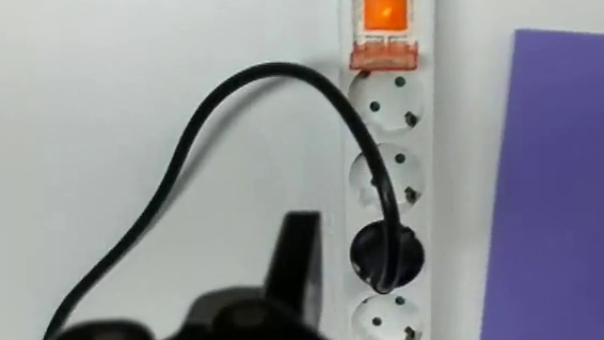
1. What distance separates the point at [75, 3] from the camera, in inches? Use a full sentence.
In this image, the depth of the point at [75, 3] is roughly 17.5 in.
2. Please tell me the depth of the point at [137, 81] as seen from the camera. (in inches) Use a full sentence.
The point at [137, 81] is at a depth of 17.8 in.
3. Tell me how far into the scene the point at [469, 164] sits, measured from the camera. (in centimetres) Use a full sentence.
The point at [469, 164] lies at roughly 43.7 cm from the camera.
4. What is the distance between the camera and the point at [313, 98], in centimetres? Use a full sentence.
The point at [313, 98] appears at a camera distance of 44.0 cm.
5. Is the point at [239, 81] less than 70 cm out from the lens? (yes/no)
Yes.
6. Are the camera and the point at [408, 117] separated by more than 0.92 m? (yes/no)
No.
